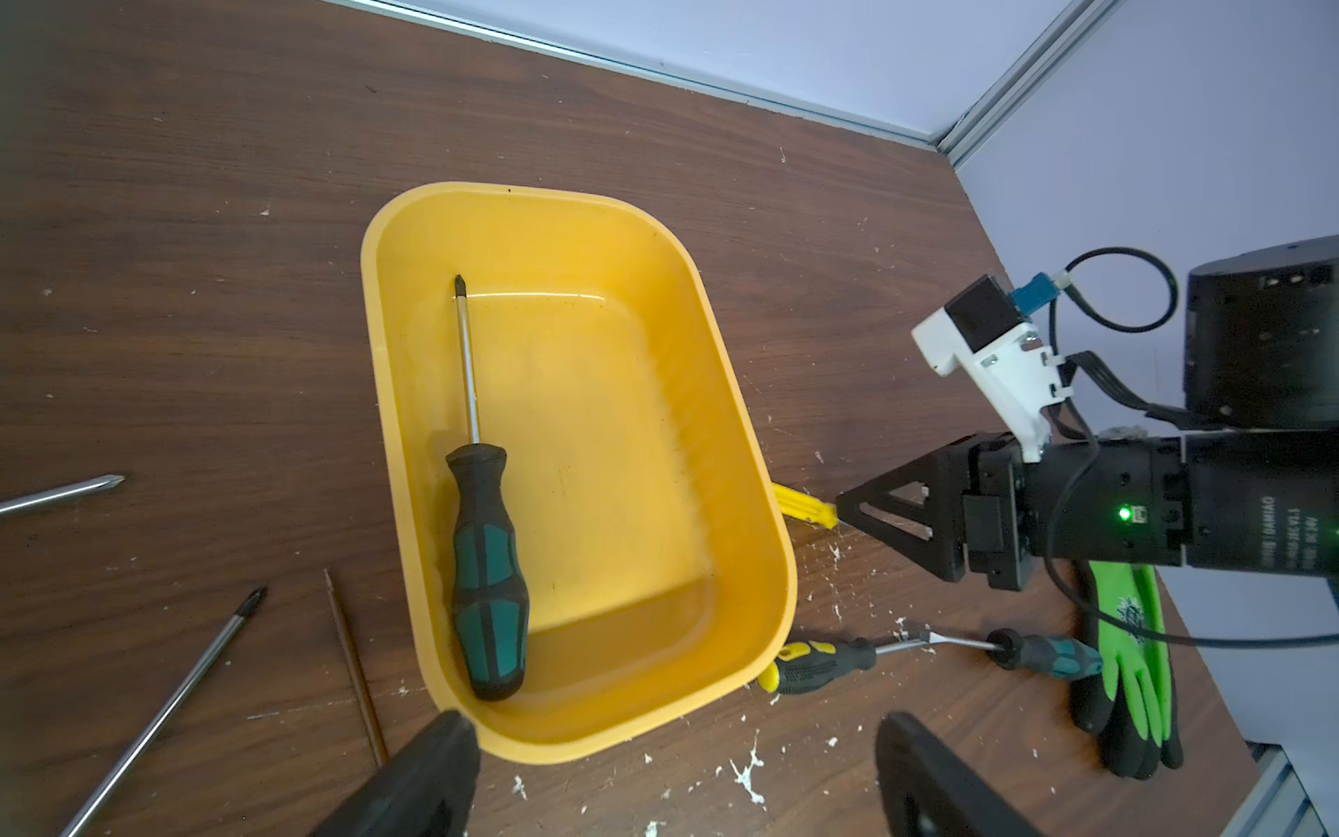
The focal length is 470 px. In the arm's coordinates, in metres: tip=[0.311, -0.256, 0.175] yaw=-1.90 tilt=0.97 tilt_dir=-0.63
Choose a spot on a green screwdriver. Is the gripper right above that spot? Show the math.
Green screwdriver: pixel (484, 572)
Spot straight below the gripper: (542, 701)
Error right in the picture ≈ -0.034 m
Error up in the picture ≈ 0.047 m
Picture right, in the arm's axes = (cos(yaw), sin(yaw)) = (cos(-1.90), sin(-1.90)) = (-0.323, -0.946)
Picture up, in the arm's axes = (-sin(yaw), cos(yaw)) = (0.946, -0.323)
Move = error right × picture right + error up × picture up = -0.034 × (-0.323, -0.946) + 0.047 × (0.946, -0.323) = (0.055, 0.017) m
Target = tip + move = (0.311, -0.256) + (0.055, 0.017) = (0.366, -0.239) m
Distance to move = √(0.055² + 0.017²) = 0.058 m
Lined up (within 0.02 m)? 0.058 ≥ 0.02, so no
